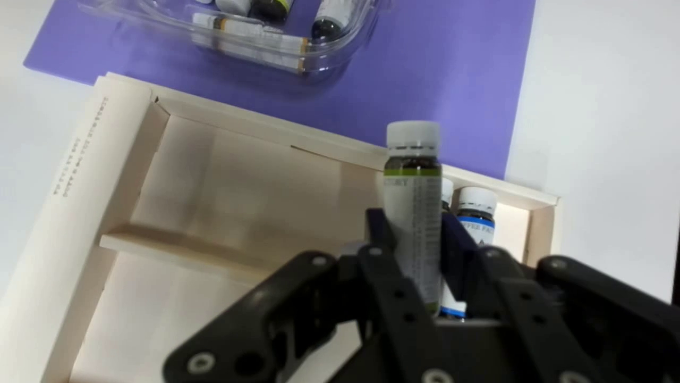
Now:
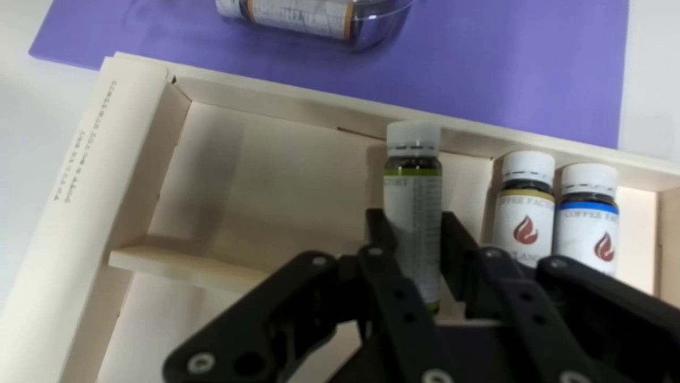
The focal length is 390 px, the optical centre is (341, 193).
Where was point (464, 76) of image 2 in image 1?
[394, 110]
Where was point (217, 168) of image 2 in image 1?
[190, 173]
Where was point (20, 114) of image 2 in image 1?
[17, 115]
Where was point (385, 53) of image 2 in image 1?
[333, 86]
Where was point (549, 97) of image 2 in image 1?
[457, 132]
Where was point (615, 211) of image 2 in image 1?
[491, 225]
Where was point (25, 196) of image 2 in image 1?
[22, 187]
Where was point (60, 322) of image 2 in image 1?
[57, 292]
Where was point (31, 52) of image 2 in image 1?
[25, 63]
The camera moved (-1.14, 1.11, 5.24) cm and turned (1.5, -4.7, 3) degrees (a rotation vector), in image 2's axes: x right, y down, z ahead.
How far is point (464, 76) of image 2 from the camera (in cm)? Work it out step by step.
Same point in image 1: (394, 110)
Lens distortion: small
Corrected for the turn = (394, 110) rotated by (-1.5, 4.7, -3) degrees = (422, 116)
Disparity in x = 422 − 464 = -42 px
Pixels from centre = 422 − 341 = 81 px
Depth = (focal length × move right − pixels from centre × move ahead) / disparity = (390 × (-1.14) − 81 × 5.24) / (-42) = (-444.6 − 424.44) / (-42) = -869.04 / (-42) = 20.7 cm
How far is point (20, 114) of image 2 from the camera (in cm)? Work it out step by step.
Same point in image 1: (17, 115)
Lens distortion: small
Corrected for the turn = (17, 115) rotated by (-1.5, 4.7, -3) degrees = (66, 145)
Disparity in x = 66 − 20 = 46 px
Pixels from centre = 66 − 341 = -275 px
Depth = (focal length × move right − pixels from centre × move ahead) / disparity = (390 × (-1.14) − (-275) × 5.24) / 46 = (-444.6 − (-1441)) / 46 = 996.4 / 46 = 21.7 cm
